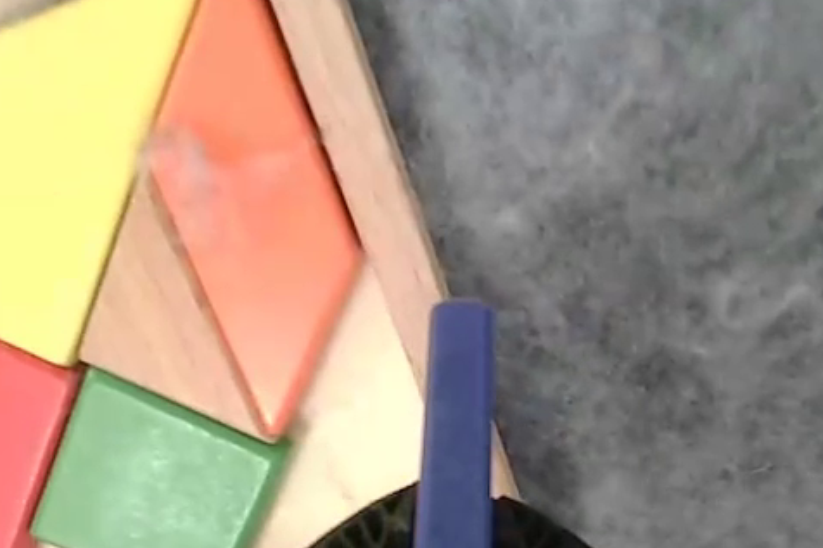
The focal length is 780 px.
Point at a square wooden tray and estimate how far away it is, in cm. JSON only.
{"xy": [384, 199], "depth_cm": 12.7}
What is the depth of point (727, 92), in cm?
12.7
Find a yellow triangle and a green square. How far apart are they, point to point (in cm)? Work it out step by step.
Yellow triangle: at (45, 146), depth: about 12.7 cm
Green square: at (161, 488), depth: about 14.2 cm
Gap in the image plane: about 5.9 cm
Depth gap = 14.2 - 12.7 = 1.5 cm
Total distance = sqrt(gap in the image plane^2 + depth gap^2) = sqrt(5.9^2 + 1.5^2) = 6.1 cm
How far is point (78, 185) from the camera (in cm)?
12.9
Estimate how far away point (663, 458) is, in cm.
14.4
